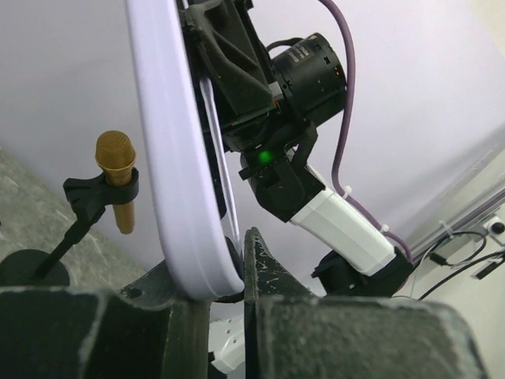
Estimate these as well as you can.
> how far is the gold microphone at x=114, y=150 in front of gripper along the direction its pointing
around 0.216 m
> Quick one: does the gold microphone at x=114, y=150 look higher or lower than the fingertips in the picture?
higher
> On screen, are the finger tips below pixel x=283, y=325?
no
